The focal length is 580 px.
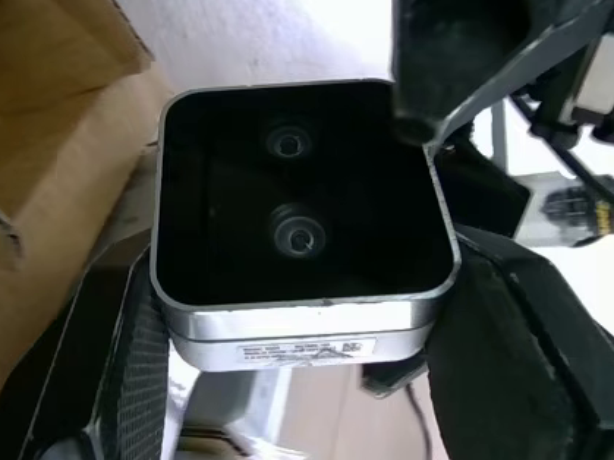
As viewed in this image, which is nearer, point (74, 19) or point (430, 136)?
point (430, 136)

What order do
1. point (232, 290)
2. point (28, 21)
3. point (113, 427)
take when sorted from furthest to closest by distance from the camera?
1. point (28, 21)
2. point (232, 290)
3. point (113, 427)

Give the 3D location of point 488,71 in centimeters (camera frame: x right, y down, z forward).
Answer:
(2.1, -1.9, 7.0)

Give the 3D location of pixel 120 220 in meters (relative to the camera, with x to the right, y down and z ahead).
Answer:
(-0.037, -0.002, 0.112)

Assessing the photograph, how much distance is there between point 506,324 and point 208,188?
0.047 metres

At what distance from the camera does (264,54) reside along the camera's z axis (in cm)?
27.2

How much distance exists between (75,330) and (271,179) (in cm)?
3.9

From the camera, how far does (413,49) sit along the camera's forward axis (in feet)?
0.241

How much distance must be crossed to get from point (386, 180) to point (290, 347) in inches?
1.17

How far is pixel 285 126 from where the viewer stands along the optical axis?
0.319 ft

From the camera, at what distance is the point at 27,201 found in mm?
90

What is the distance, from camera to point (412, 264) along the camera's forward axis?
0.276 ft

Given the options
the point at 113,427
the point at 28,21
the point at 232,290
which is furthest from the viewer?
the point at 28,21

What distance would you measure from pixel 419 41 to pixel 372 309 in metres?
0.036

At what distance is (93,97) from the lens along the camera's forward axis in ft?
0.369

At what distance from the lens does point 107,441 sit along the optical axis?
5.9 centimetres

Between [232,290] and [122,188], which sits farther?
[122,188]

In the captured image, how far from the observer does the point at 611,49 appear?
0.397ft

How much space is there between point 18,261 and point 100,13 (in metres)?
0.051

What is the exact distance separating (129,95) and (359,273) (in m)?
0.070

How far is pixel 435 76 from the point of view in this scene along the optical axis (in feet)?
0.242

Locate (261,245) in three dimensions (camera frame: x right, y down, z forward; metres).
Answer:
(-0.007, 0.002, 0.086)

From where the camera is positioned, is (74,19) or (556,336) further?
(74,19)
